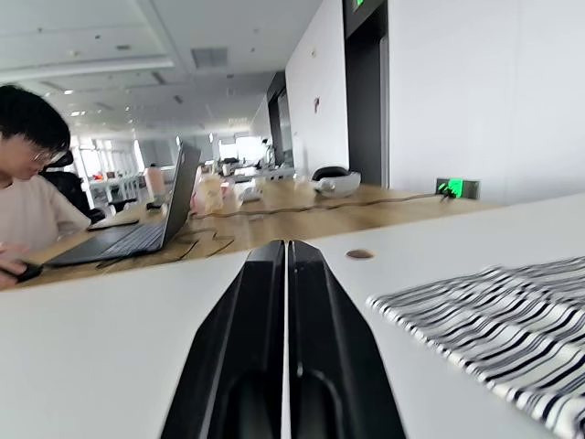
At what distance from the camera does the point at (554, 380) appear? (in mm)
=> The camera is 197mm from the point at (554, 380).
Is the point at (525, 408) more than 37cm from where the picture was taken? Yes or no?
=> No
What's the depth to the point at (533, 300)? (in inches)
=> That's 11.5in.
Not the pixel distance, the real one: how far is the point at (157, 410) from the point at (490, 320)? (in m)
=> Estimated: 0.303m.
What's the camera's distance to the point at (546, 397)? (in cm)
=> Depth: 18.5cm.
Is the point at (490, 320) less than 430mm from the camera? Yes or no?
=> Yes
